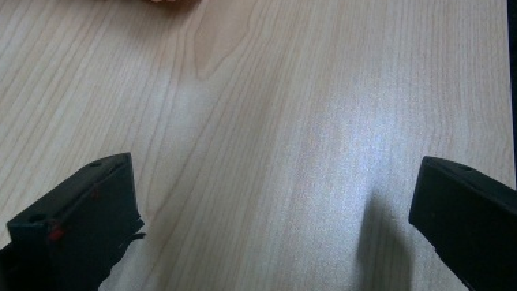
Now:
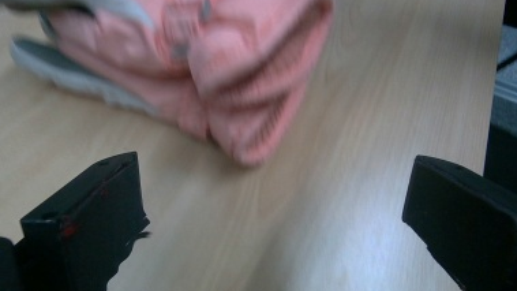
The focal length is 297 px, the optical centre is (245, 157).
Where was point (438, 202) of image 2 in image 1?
on the gripper
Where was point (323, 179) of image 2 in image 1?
[284, 19]
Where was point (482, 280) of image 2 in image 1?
on the gripper
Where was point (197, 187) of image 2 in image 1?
[100, 64]
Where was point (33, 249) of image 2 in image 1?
on the gripper
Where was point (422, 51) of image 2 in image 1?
out of view
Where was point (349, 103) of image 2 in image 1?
out of view
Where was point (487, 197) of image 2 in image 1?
on the gripper
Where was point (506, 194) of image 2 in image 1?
on the gripper
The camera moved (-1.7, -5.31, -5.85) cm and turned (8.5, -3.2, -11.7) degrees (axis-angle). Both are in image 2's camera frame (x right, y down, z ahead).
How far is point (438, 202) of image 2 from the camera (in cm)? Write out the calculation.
In image 1: it moves with the camera, so can't triangulate
Estimated depth ≈ 7.9 cm
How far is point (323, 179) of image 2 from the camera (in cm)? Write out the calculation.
In image 1: (284, 19)
Lens distortion: small
Corrected for the turn = (284, 19) rotated by (-8.5, 3.2, 11.7) degrees = (320, 80)
Disparity in y = 80 - 179 = -99 px
Pixels from centre = 80 - 157 = -77 px
Depth = (focal length * move down - pixels from centre * move ahead) / disparity = (297 * (-5.31) - (-77) * (-5.85)) / (-99) = (-1577.07 - 450.45) / (-99) = -2027.52 / (-99) = 20.5 cm
